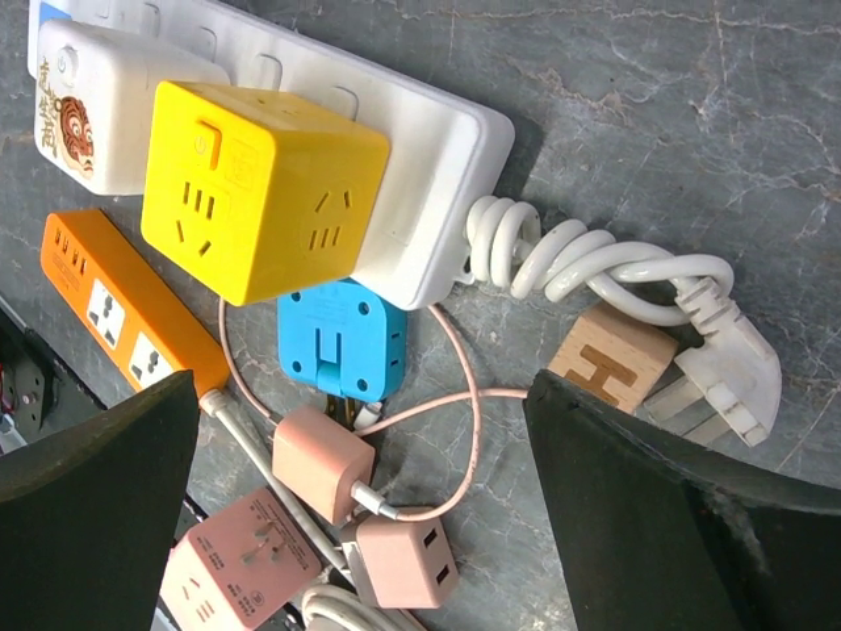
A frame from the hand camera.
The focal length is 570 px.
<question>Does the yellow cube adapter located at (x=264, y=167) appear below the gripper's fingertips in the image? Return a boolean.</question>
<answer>False.</answer>
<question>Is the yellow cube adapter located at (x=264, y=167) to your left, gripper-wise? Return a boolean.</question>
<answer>true</answer>
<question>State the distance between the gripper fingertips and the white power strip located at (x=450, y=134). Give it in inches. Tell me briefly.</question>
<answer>About 3.8 inches from the white power strip located at (x=450, y=134).</answer>
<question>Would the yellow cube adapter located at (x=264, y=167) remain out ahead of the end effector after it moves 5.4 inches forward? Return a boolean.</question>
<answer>false</answer>
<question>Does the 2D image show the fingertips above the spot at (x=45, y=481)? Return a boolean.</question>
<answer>True.</answer>
